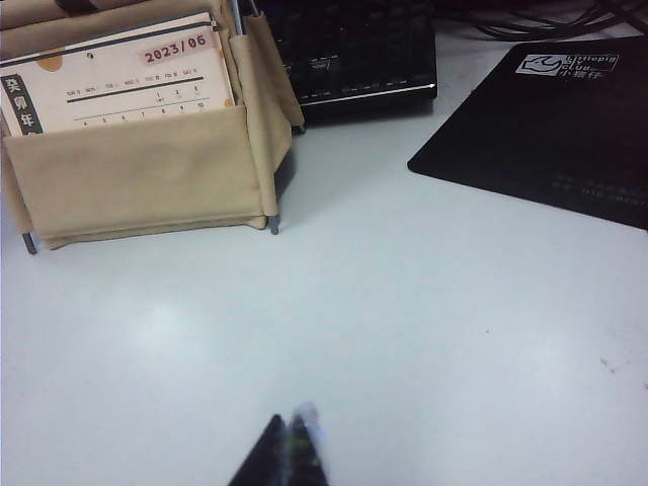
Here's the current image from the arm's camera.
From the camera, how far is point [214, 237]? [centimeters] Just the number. 31.4
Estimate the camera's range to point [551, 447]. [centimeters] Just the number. 18.3
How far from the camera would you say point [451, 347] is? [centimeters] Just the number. 22.2
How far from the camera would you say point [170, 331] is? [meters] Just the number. 0.261
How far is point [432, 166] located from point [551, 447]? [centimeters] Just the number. 19.5
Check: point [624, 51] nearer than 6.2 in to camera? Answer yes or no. No.
